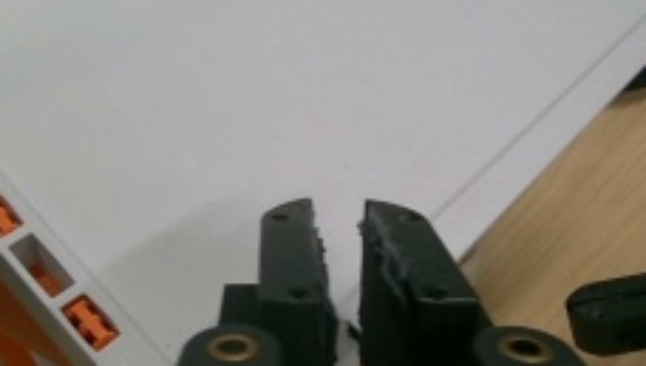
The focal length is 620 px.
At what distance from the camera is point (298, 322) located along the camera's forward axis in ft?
0.25

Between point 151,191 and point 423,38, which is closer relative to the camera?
point 151,191

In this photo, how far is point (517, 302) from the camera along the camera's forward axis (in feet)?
1.12

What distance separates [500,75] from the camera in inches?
6.56

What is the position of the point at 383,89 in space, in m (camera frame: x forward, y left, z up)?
(0.151, -0.014, 0.022)

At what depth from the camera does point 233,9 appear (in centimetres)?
15.0

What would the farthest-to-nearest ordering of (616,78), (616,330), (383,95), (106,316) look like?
(616,330) > (616,78) > (383,95) > (106,316)

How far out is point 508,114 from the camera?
0.522 feet

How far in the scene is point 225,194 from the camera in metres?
0.12

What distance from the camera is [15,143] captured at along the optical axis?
4.42 inches

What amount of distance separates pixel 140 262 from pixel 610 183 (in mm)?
386

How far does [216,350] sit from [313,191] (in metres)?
0.06

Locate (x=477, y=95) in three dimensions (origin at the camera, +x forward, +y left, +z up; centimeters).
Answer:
(16.0, -3.8, 2.2)

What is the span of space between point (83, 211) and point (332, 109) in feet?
0.20

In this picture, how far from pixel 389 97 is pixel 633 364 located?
27.2cm

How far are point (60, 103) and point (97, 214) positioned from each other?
1.05 inches

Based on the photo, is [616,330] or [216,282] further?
[616,330]

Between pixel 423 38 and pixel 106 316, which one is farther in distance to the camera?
pixel 423 38

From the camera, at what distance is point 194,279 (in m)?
0.11

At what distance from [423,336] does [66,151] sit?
0.252 feet

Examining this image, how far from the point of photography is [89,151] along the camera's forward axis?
11.6 centimetres

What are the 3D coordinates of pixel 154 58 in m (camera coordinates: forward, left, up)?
(0.135, 0.037, 0.027)

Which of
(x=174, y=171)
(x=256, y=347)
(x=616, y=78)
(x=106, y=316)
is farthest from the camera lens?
(x=616, y=78)
